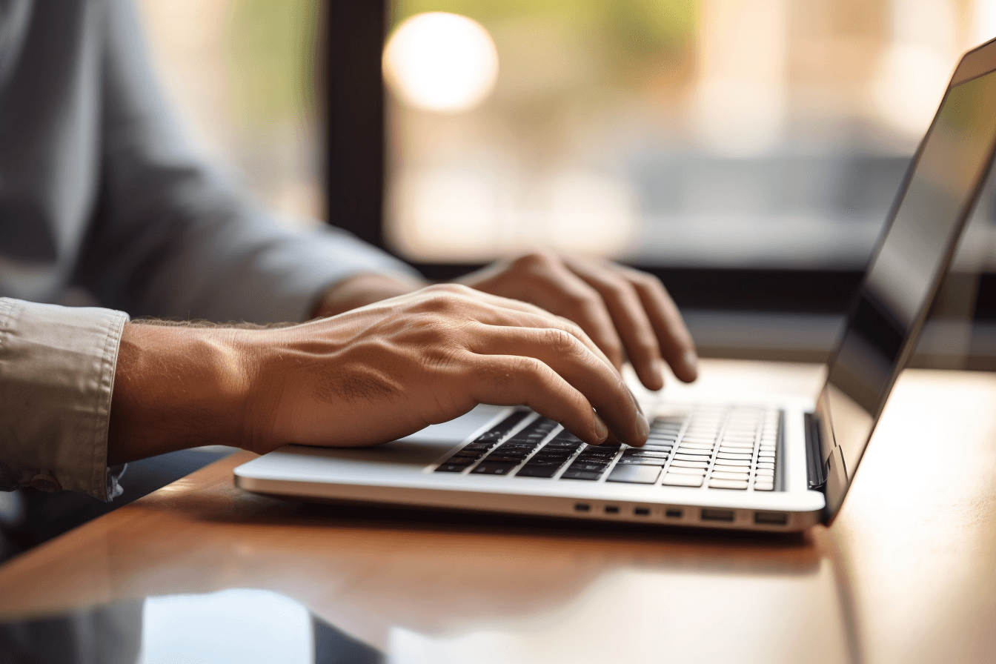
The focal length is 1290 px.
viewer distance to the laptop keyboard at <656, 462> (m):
0.454
